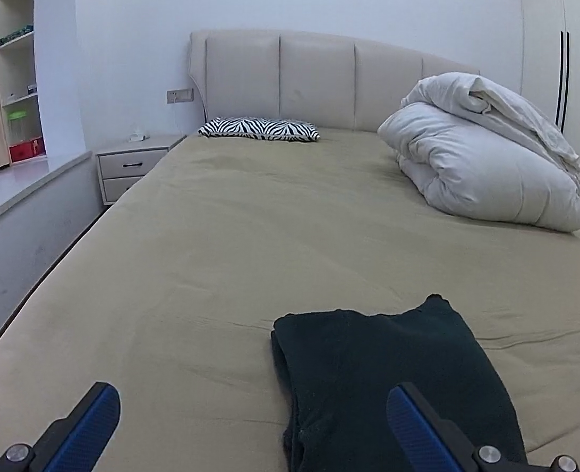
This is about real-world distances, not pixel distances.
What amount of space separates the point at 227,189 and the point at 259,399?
0.56 m

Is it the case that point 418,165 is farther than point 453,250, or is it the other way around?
point 418,165

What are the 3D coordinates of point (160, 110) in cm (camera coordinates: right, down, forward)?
(-74.6, -78.5, 175.8)

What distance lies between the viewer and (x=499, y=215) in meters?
0.68

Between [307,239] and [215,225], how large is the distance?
16.5 centimetres

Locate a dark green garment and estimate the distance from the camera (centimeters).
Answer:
(379, 399), 25.8 centimeters

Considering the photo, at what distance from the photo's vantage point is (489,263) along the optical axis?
0.53 meters

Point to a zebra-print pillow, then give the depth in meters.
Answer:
(259, 129), 1.406 meters

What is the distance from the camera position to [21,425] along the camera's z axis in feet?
0.59

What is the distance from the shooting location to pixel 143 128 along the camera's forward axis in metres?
1.79

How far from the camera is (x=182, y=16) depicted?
149.3 cm

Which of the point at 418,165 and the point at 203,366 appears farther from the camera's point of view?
the point at 418,165

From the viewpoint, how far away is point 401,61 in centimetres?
158.1

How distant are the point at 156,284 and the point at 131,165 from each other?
142.0 centimetres

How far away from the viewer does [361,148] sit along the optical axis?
1370 millimetres

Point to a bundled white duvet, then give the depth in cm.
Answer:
(485, 160), 64.3 cm

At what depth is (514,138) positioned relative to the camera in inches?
26.03

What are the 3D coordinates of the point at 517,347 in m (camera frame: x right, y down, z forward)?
(0.303, 0.128, 0.331)

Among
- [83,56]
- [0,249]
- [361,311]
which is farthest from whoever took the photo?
[83,56]

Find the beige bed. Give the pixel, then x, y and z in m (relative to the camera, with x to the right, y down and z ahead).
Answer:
(252, 250), at (-0.057, 0.022, 0.493)

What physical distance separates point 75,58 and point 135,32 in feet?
1.34

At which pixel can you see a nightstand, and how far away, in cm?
(132, 168), 157.6 cm
